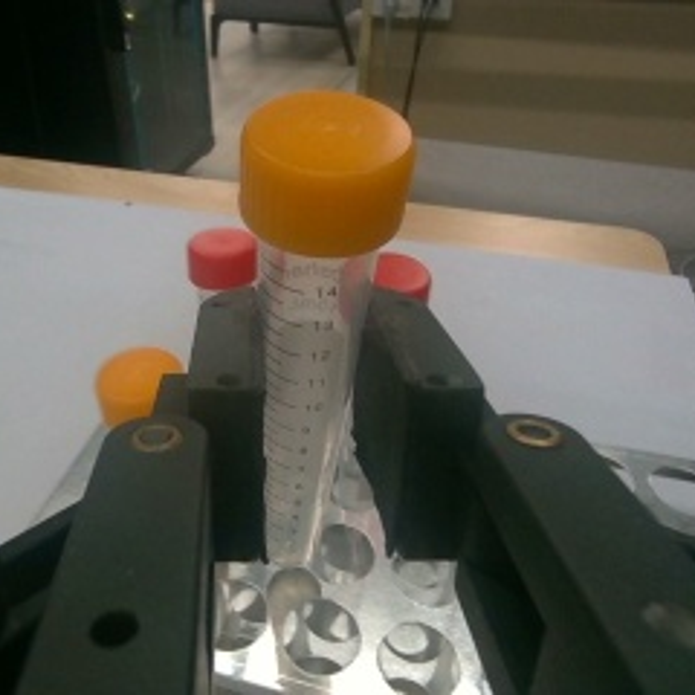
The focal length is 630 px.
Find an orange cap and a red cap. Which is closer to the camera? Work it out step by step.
Orange cap: at (328, 152), depth ≈ 6.6 cm
Red cap: at (398, 267), depth ≈ 16.4 cm
Depths: 6.6 < 16.4
Answer: orange cap
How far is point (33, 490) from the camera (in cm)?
28.2
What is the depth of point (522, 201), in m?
2.001
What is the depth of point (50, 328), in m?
0.378
